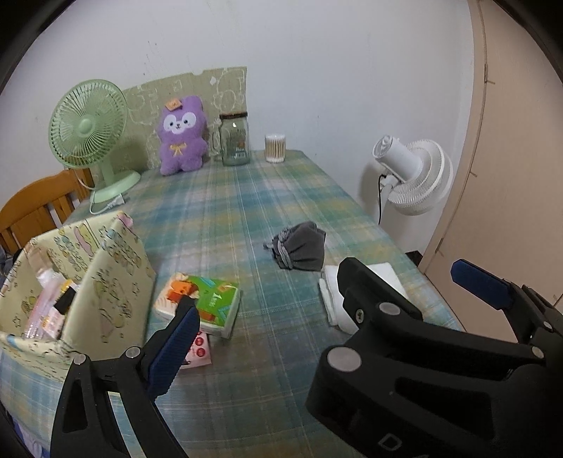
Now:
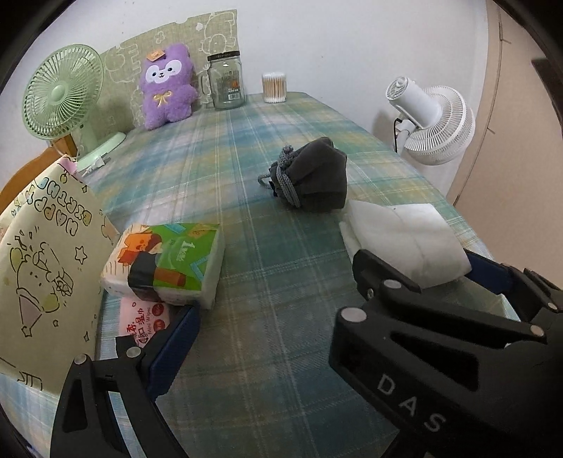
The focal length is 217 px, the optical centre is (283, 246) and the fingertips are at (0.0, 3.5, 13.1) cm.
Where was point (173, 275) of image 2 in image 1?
[206, 314]
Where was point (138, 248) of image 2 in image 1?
[182, 292]
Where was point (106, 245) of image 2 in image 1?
[150, 282]
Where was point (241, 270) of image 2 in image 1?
[252, 308]
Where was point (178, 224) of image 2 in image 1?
[209, 279]
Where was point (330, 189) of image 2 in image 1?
[313, 256]
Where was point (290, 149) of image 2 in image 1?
[287, 229]
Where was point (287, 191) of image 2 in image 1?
[284, 258]
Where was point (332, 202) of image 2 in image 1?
[314, 265]
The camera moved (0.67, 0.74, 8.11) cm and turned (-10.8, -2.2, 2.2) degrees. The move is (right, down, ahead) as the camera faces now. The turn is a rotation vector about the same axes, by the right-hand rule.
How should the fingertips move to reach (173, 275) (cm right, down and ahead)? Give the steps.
Same point in image 1: (206, 314)
Lens distortion: too large to triangulate
Depth ≈ 10.2 cm
Right of the camera ≈ -5.8 cm
Down from the camera ≈ 1.5 cm
From the fingertips = (right, down, depth) - fingertips = (-5.8, 1.5, 10.2) - (0.0, 3.5, 13.1) = (-5.8, -2.0, -2.9) cm
Between the fingers? no
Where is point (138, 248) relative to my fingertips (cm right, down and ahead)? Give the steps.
Same point in image 1: (182, 292)
Lens distortion: too large to triangulate
Depth ≈ 11.2 cm
Right of the camera ≈ -8.9 cm
Down from the camera ≈ 0.1 cm
From the fingertips = (right, down, depth) - fingertips = (-8.9, 0.1, 11.2) - (0.0, 3.5, 13.1) = (-8.9, -3.4, -1.9) cm
Between the fingers? no
